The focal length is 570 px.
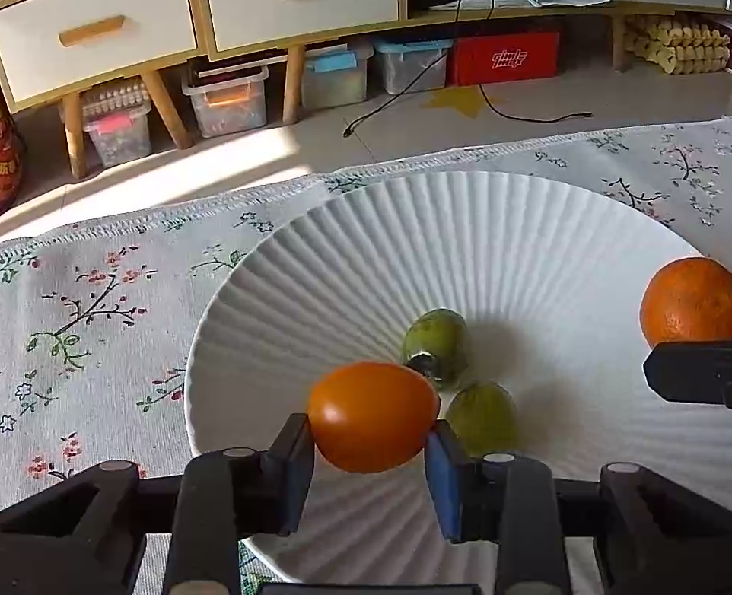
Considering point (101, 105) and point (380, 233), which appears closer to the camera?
point (380, 233)

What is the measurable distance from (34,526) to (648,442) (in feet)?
0.599

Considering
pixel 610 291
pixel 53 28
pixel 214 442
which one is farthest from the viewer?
pixel 53 28

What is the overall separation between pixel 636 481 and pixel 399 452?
0.213ft

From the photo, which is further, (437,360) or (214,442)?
(437,360)

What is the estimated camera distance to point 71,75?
86.2 cm

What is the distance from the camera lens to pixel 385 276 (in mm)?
242

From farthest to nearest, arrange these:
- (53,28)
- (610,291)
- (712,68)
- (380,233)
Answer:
1. (712,68)
2. (53,28)
3. (380,233)
4. (610,291)

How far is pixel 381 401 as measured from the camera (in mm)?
140

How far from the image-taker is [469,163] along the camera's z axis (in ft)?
1.164

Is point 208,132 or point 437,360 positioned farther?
point 208,132

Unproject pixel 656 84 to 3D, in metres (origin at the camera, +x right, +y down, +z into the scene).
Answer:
(0.758, -0.557, 1.270)

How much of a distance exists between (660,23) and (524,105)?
1.865 ft

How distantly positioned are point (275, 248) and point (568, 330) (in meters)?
0.127

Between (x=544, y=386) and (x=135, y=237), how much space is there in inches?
8.88

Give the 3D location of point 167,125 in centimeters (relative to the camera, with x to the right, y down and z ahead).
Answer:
(-38.9, -33.5, 102.7)

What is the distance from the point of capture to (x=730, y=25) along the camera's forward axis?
127.4cm

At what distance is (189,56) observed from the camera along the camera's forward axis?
3.068ft

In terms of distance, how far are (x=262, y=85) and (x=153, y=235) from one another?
859 mm

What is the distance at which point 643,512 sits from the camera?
0.076 meters

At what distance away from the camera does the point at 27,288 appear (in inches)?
10.33

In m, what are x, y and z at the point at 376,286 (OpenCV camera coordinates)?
(0.004, -0.005, 0.239)

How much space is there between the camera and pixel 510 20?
1.169 metres
